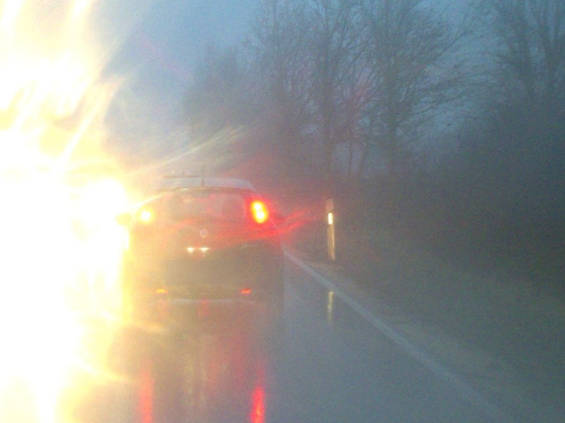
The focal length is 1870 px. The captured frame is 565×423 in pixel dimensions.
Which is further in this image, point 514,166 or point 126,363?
point 514,166

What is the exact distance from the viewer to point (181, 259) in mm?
18067

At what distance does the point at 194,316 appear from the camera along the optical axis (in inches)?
713

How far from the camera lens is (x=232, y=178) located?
1828 centimetres

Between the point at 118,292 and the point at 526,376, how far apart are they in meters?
5.13

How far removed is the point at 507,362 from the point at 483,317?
396 centimetres

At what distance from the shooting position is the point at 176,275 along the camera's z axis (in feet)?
59.6

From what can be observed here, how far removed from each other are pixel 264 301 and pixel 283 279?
29 centimetres

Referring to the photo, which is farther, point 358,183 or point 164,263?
point 358,183

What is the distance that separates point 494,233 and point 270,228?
15.3 meters

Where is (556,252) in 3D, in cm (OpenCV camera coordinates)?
(417, 63, 2874)

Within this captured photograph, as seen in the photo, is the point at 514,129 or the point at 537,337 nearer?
the point at 537,337

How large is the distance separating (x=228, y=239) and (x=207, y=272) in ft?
1.25

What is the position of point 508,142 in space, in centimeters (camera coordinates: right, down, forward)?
(404, -123, 3368)

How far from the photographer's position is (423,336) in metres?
17.8

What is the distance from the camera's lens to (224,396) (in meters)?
18.1

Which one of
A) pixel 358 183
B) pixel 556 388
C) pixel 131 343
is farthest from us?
pixel 358 183

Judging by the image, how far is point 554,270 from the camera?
28042 millimetres

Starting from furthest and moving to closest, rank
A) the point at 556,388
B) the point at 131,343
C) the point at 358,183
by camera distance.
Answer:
1. the point at 358,183
2. the point at 131,343
3. the point at 556,388

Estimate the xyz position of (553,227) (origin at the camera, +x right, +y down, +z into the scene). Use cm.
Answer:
(411, 24, 2860)

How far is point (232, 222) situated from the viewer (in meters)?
18.2

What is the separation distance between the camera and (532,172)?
105 ft

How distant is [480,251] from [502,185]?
140cm
